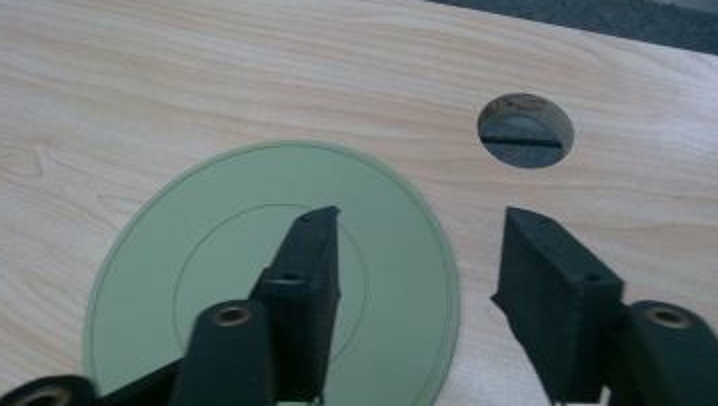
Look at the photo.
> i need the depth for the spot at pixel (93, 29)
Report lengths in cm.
Around 29.1 cm.
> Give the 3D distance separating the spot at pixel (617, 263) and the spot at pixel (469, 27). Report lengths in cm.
It's about 16.3 cm.
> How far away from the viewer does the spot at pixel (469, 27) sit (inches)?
Close to 10.4 in.
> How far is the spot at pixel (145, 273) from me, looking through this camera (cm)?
About 20.3 cm from the camera.
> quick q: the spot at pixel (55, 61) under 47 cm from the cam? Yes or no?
Yes
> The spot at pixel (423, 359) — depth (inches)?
6.8 in or so.
